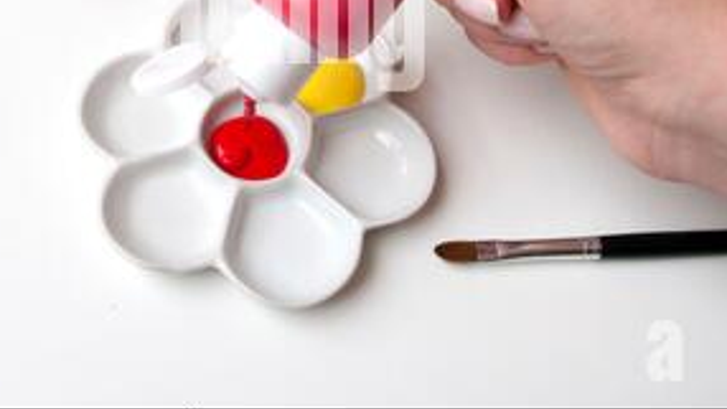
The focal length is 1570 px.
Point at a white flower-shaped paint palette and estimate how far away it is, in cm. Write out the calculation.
Location: (245, 214)
Opposite edges: (90, 138), (413, 214)
Size in the image = √((413 - 90)² + (214 - 138)²) = 332 px
Physical size ≈ 11.6 cm
Distance = focal length · physical size / size in the image = 1570 · 11.6 / 332 = 54.9 cm
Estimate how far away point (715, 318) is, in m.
0.537
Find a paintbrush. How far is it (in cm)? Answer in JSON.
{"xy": [626, 245], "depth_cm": 54.5}
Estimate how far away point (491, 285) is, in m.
0.540
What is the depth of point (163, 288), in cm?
53.2
